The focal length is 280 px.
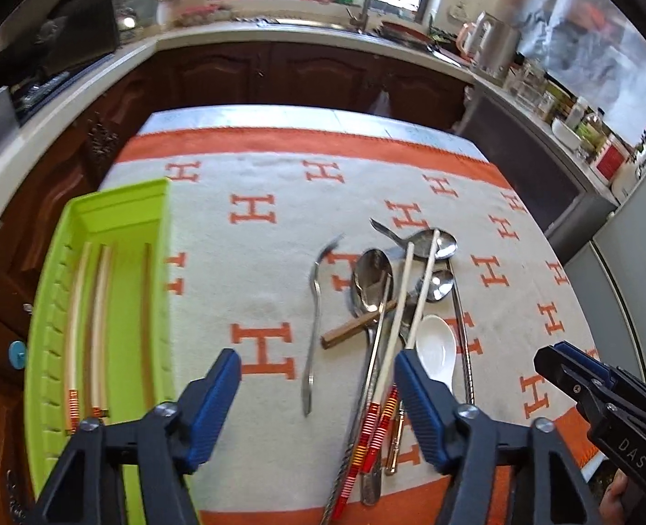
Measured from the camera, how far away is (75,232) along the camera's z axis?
0.648 ft

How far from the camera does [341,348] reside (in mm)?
210

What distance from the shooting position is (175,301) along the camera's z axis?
0.207 m

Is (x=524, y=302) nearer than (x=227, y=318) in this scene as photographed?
No

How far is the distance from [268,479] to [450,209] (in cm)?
35.9

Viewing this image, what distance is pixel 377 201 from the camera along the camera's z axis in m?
0.322

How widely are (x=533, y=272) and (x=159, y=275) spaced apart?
16.93 inches

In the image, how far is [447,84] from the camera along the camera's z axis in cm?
82.4

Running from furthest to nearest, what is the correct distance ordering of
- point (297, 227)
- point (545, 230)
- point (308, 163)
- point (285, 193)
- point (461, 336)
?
point (545, 230) > point (308, 163) > point (285, 193) > point (297, 227) > point (461, 336)

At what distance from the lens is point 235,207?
0.915 feet

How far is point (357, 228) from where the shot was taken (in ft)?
0.952

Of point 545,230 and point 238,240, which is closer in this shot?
point 238,240

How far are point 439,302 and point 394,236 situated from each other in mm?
77

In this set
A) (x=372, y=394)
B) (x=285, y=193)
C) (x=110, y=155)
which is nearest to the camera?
(x=372, y=394)

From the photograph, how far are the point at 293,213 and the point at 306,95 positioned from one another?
0.733 m

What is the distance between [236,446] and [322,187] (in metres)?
0.275

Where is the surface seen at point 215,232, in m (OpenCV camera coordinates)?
(-0.102, -0.029, 0.255)

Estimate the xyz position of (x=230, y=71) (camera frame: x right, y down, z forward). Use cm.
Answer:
(-27.6, -59.5, 69.3)

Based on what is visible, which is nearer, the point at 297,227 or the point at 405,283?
the point at 405,283

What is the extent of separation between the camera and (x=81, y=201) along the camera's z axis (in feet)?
0.647

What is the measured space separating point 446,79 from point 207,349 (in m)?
1.105

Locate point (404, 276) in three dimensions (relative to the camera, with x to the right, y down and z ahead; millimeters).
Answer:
(71, 11, 238)

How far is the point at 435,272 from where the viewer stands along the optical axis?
26.1 centimetres
